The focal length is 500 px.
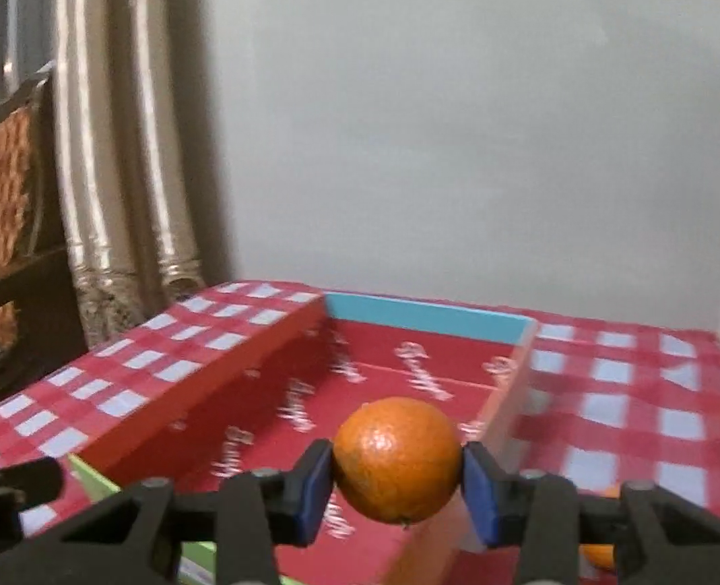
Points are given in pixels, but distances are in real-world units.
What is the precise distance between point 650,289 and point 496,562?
1.204 feet

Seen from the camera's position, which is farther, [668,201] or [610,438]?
[668,201]

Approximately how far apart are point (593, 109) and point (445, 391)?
0.31m

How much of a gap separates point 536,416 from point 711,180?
304 mm

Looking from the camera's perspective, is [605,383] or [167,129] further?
[167,129]

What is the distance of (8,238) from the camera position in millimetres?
750

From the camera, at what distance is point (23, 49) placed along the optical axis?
1.16 m

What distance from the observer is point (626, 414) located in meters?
0.29

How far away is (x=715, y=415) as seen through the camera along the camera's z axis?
272 millimetres

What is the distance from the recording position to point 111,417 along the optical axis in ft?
1.15

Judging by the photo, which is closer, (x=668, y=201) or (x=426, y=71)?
(x=668, y=201)

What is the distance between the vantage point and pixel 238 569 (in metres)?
0.06

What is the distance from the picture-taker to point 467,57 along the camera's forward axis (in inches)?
18.91

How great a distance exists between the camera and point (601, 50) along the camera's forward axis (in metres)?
0.41

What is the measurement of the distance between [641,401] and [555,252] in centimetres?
22.6

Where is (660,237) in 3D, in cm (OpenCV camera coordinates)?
(29.6, -6.0, 43.3)

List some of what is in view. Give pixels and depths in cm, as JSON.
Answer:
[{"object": "box", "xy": [250, 378], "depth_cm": 33.1}]

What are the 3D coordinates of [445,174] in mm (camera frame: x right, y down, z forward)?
(92, -130, 535)
